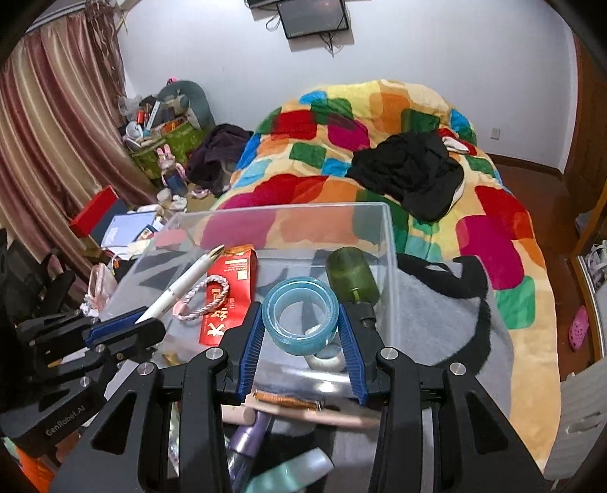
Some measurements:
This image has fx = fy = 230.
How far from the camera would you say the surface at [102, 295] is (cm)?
55

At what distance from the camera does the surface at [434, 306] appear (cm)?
19

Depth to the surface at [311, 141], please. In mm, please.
664

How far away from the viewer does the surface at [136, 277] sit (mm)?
211

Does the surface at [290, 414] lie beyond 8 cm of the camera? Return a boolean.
True

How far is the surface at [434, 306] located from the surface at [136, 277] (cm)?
31

